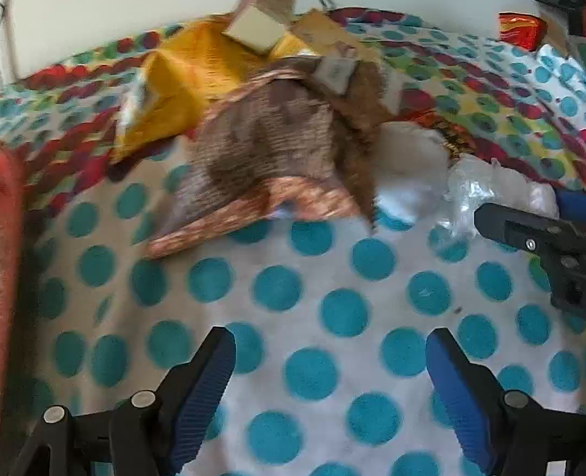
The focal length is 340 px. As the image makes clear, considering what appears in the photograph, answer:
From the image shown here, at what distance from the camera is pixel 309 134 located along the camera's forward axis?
117 mm

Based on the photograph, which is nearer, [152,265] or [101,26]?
[152,265]

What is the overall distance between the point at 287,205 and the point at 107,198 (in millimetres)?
127

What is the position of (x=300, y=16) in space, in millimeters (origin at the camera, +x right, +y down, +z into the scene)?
(1, -143, 182)

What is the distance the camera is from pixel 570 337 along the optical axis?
0.136 metres

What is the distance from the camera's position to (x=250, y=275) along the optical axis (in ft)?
0.538

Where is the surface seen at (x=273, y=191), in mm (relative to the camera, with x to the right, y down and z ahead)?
(-8, -20, 139)

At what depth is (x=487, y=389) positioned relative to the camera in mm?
70

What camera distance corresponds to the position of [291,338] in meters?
0.148

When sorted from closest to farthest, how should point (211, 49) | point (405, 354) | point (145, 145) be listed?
point (405, 354) < point (211, 49) < point (145, 145)

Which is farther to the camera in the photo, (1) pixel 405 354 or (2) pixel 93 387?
(1) pixel 405 354

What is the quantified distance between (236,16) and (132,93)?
0.077 m

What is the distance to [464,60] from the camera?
0.289m

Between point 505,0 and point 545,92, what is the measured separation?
0.496ft

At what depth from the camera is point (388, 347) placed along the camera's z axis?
144 mm

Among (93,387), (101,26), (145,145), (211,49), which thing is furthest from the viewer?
(101,26)

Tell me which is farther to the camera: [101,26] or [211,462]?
[101,26]

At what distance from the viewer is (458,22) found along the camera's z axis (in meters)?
0.327

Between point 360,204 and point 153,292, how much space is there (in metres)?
0.111

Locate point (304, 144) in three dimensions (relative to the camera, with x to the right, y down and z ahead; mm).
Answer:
(4, -34, 119)

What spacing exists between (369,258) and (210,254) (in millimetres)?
82

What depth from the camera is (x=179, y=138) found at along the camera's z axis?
20.7cm

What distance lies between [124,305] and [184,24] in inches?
11.81
